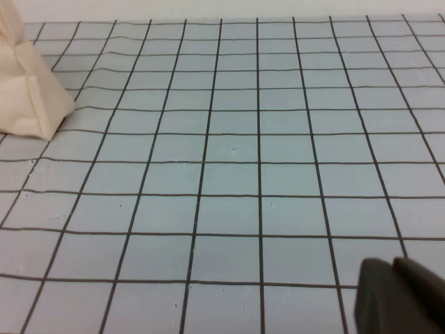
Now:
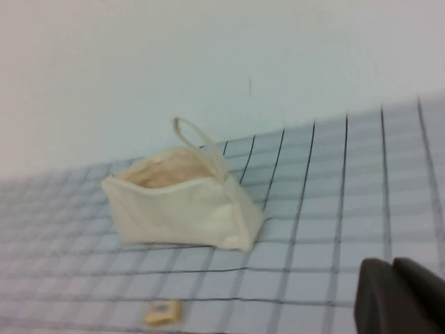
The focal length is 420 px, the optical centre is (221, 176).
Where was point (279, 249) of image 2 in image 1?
[86, 140]
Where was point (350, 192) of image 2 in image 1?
[177, 90]
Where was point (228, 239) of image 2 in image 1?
[22, 122]
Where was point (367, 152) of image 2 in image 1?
[201, 54]
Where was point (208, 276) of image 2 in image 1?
out of view
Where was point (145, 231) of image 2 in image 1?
out of view
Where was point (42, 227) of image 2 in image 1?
out of view
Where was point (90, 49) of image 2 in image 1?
out of view
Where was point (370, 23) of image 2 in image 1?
out of view
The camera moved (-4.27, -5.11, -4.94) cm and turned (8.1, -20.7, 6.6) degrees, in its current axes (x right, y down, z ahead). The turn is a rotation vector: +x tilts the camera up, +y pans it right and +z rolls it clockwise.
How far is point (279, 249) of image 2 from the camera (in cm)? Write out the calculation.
Match in image 1: (86, 140)
Lens distortion: small
Corrected for the turn = (86, 140) rotated by (-8.1, 20.7, -6.6) degrees = (242, 207)
Parallax in y = 207 - 249 = -42 px
Pixels from centre = 207 - 176 = 31 px
Depth = (focal length * move down - pixels from centre * move ahead) / parallax = (420 * (-5.11) - 31 * (-4.94)) / (-42) = (-2146.2 - (-153.14)) / (-42) = -1993.06 / (-42) = 47.5 cm
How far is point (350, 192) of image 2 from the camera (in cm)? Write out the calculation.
Match in image 1: (177, 90)
Lens distortion: small
Corrected for the turn = (177, 90) rotated by (-8.1, 20.7, -6.6) degrees = (324, 146)
Parallax in y = 146 - 192 = -46 px
Pixels from centre = 146 - 176 = -30 px
Depth = (focal length * move down - pixels from centre * move ahead) / parallax = (420 * (-5.11) - (-30) * (-4.94)) / (-46) = (-2146.2 - 148.2) / (-46) = -2294.4 / (-46) = 49.9 cm
